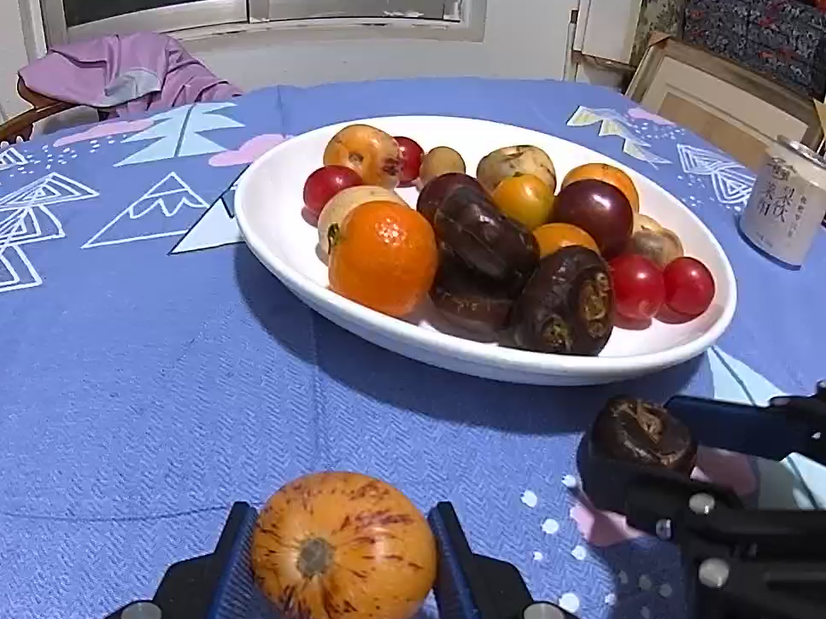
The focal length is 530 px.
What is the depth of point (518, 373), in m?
0.164
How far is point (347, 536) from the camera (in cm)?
10.2
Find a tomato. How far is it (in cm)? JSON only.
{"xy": [688, 278], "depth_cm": 19.5}
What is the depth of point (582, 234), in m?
0.198
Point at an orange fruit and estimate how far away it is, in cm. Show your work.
Location: (383, 259)
Edge pixels: (336, 237), (434, 274)
Apparent span = sqrt((434 - 336)**2 + (274 - 237)**2) = 105 px
Physical span ~ 3.8 cm
Distance = focal length * physical span / apparent span = 530 * 3.8 / 105 = 19.2 cm
